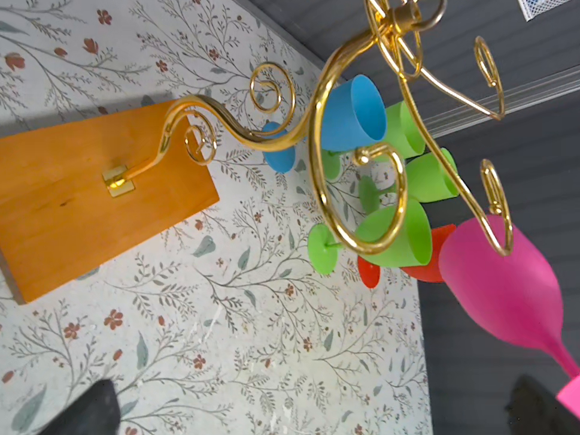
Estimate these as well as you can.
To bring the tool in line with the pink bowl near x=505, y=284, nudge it right.
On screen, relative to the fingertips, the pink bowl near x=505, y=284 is higher.
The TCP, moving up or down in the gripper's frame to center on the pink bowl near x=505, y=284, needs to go 13.2 cm down.
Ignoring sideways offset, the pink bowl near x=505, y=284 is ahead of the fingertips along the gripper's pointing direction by 18.4 cm.
